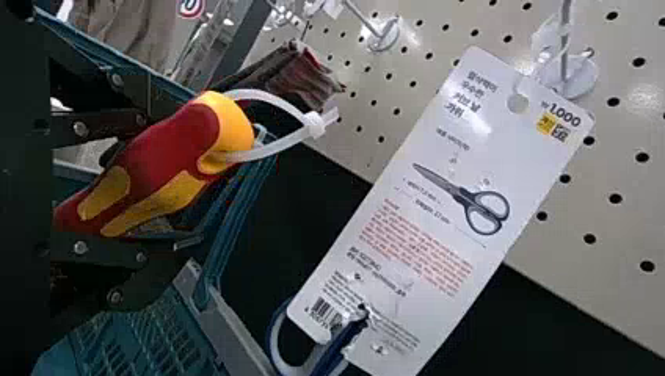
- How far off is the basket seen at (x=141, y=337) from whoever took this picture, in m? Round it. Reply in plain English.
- From the viewpoint of this photo, the basket seen at (x=141, y=337) is 0.26m away.
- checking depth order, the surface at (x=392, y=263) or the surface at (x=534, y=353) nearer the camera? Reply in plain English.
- Measured from the camera, the closer of the surface at (x=392, y=263) and the surface at (x=534, y=353) is the surface at (x=392, y=263).
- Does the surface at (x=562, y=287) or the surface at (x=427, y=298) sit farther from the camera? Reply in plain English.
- Between the surface at (x=562, y=287) and the surface at (x=427, y=298), the greater distance from the camera belongs to the surface at (x=562, y=287).
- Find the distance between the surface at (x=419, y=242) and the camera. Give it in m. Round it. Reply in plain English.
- The camera sees the surface at (x=419, y=242) at a depth of 0.18m.
